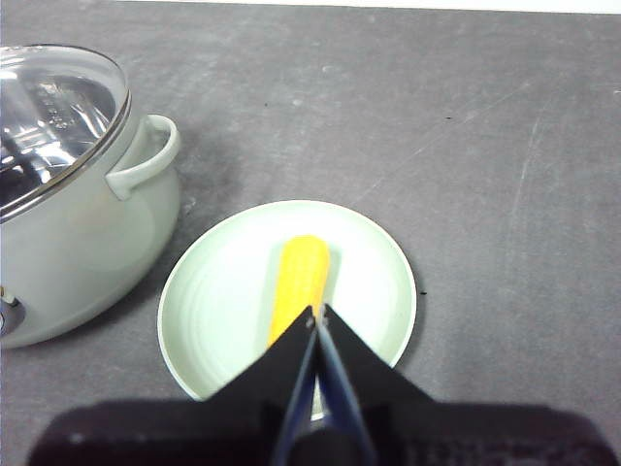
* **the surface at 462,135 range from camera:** 49.1 centimeters
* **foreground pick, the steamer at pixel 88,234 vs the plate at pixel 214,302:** the steamer
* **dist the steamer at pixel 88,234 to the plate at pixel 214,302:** 11.2 centimeters
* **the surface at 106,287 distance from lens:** 33.6 centimeters
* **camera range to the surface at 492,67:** 57.5 centimeters
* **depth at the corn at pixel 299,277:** 33.5 centimeters
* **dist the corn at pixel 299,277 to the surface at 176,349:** 10.7 centimeters
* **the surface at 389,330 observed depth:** 33.6 centimeters
